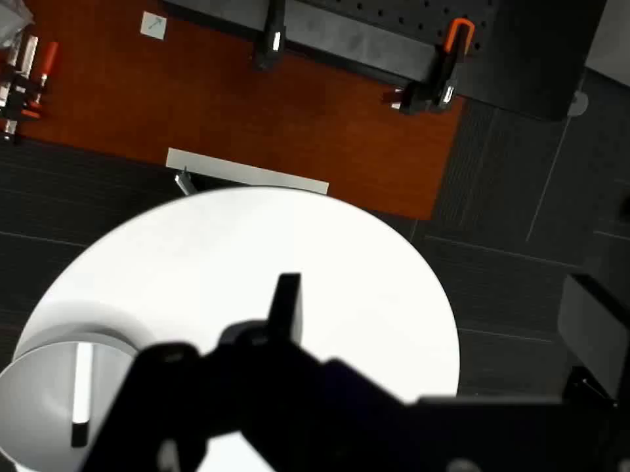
### Can you tell how far the marker located at (83,380) is from the camera? No need to be exact. Use a full sentence.
The marker located at (83,380) appears at a camera distance of 60 centimetres.

### i need the depth for pixel (65,40)
No need to be exact. Use a full sentence.
The range from the camera to pixel (65,40) is 111 centimetres.

### What depth does the camera see pixel (459,241) at? No need to be exact. Use a full sentence.
The distance from the camera to pixel (459,241) is 155 centimetres.

